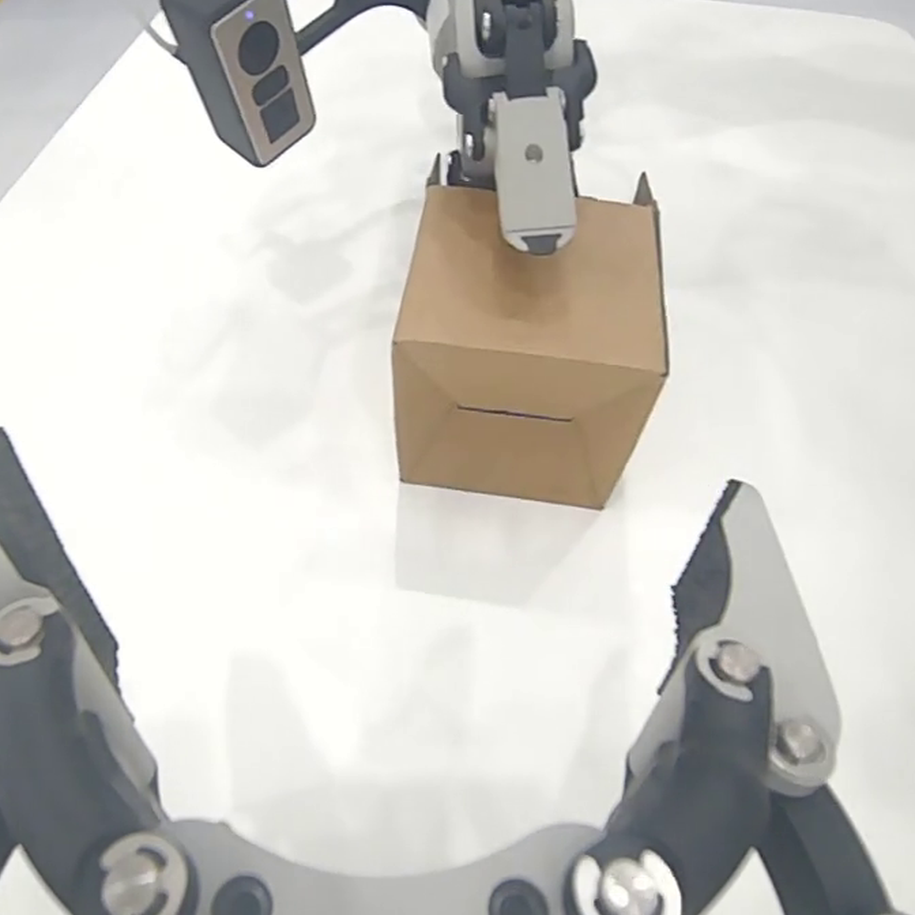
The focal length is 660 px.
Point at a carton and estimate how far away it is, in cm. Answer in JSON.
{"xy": [526, 361], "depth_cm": 19.5}
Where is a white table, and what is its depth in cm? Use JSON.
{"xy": [101, 379], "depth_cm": 29.9}
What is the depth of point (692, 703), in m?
0.078
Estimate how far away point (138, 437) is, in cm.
27.9
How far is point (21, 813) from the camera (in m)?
0.061
